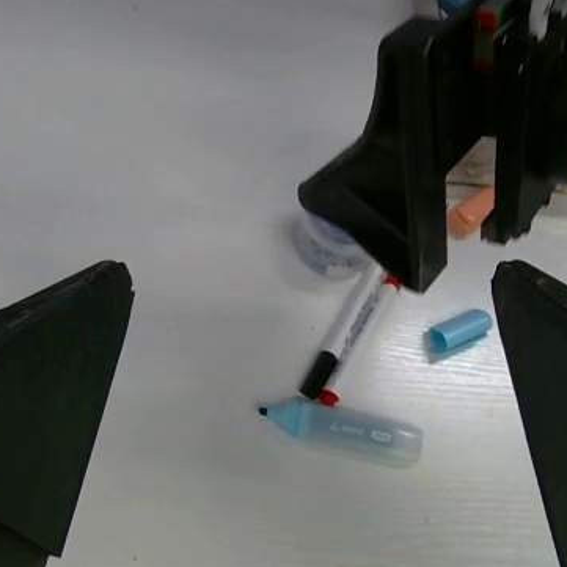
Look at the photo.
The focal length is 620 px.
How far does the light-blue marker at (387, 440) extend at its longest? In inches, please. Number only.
4.0
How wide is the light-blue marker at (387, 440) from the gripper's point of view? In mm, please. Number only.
23
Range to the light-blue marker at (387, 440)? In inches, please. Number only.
14.7
